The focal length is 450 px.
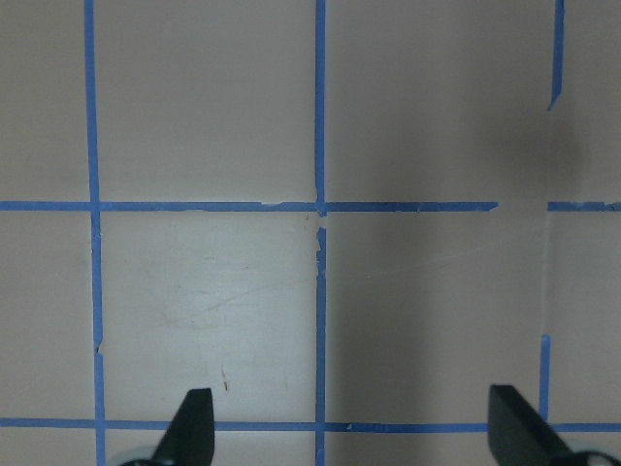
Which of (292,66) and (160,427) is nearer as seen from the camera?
(292,66)

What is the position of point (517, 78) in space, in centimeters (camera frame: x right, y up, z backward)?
(19.8, 15.4, -45.2)

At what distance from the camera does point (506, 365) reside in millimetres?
491

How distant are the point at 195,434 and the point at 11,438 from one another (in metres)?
0.530

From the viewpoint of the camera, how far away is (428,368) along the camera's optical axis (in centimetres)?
49.3

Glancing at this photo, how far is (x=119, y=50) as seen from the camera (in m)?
0.456

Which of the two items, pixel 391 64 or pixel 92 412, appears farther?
pixel 92 412

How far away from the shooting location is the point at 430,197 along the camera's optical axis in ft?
1.543

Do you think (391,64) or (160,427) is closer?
(391,64)

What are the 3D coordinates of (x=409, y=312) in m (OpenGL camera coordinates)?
(0.098, -0.085, -0.486)

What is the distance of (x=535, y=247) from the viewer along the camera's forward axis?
0.475 metres

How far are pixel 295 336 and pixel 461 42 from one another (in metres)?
0.346

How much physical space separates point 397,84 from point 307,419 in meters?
0.369

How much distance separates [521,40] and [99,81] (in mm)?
424

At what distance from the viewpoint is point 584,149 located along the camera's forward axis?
461 millimetres

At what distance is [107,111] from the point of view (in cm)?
46.3

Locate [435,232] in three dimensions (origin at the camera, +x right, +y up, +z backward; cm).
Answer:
(12.2, 0.0, -47.5)

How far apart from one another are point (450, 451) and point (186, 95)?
47.6 cm

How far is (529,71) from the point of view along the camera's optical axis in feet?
1.479

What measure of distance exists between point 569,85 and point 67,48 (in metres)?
0.505

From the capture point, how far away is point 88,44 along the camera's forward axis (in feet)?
1.493
